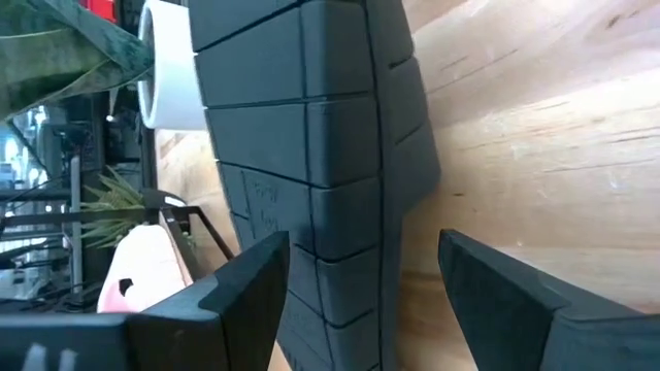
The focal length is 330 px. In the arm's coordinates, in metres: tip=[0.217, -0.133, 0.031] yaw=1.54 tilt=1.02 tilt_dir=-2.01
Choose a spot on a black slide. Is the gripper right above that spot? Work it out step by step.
Black slide: at (312, 88)
Going straight down, the gripper lands at: (368, 242)
Error right in the picture ≈ 0.008 m (as if seen from straight overhead; perspective puts the point's pixel left of the landing spot)
Error up in the picture ≈ 0.045 m
Picture right, in the arm's axes = (cos(yaw), sin(yaw)) = (cos(1.54), sin(1.54)) = (0.031, 1.000)
Picture up, in the arm's axes = (-sin(yaw), cos(yaw)) = (-1.000, 0.031)
Move = error right · picture right + error up · picture up = 0.008 · (0.031, 1.000) + 0.045 · (-1.000, 0.031) = (-0.045, 0.009) m
New position = tip + move = (0.217, -0.133) + (-0.045, 0.009) = (0.172, -0.124) m
Distance to move = √((-0.045)² + 0.009²) = 0.046 m
Lined up (within 0.02 m)? 0.046 ≥ 0.02, so no
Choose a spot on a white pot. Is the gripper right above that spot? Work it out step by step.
White pot: at (168, 93)
Going straight down, the gripper lands at: (368, 242)
Error right in the picture ≈ -0.177 m
Error up in the picture ≈ 0.083 m
Picture right, in the arm's axes = (cos(yaw), sin(yaw)) = (cos(1.54), sin(1.54)) = (0.031, 1.000)
Picture up, in the arm's axes = (-sin(yaw), cos(yaw)) = (-1.000, 0.031)
Move = error right · picture right + error up · picture up = -0.177 · (0.031, 1.000) + 0.083 · (-1.000, 0.031) = (-0.088, -0.174) m
New position = tip + move = (0.217, -0.133) + (-0.088, -0.174) = (0.129, -0.307) m
Distance to move = √((-0.088)² + (-0.174)²) = 0.195 m
Lined up (within 0.02 m)? 0.195 ≥ 0.02, so no
